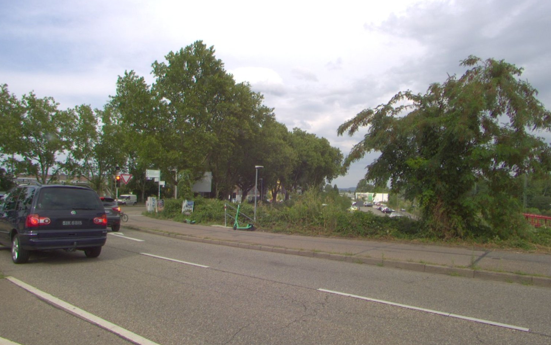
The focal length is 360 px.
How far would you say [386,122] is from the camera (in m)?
11.8

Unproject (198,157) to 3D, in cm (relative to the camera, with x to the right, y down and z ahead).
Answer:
(-975, -176, 4581)

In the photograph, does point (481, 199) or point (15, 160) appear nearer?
point (481, 199)

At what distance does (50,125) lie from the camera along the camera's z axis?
167 feet

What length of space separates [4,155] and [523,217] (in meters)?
52.2

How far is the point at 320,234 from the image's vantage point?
1431 centimetres

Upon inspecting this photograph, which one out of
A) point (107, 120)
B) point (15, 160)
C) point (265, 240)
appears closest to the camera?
point (265, 240)

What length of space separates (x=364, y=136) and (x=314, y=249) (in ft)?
12.6

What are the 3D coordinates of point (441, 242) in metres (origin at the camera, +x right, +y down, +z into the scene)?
(5.29, 2.15, 11.46)

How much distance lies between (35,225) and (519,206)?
42.9 feet

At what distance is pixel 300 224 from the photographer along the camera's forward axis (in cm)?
1560

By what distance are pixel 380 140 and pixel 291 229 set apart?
227 inches

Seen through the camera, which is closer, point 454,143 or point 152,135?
point 454,143

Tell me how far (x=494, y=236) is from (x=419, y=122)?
14.6ft

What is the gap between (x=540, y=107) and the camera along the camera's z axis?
30.3ft

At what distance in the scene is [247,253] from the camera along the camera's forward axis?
10.4 metres

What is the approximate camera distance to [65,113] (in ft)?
185

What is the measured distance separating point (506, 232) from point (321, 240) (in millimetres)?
5850

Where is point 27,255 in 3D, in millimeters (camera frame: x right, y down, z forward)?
(-5361, 1710, 7722)

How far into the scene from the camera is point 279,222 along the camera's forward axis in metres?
16.4

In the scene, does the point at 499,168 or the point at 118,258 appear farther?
the point at 499,168

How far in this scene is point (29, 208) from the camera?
296 inches

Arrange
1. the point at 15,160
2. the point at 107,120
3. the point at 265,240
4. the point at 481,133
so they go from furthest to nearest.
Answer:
1. the point at 107,120
2. the point at 15,160
3. the point at 265,240
4. the point at 481,133
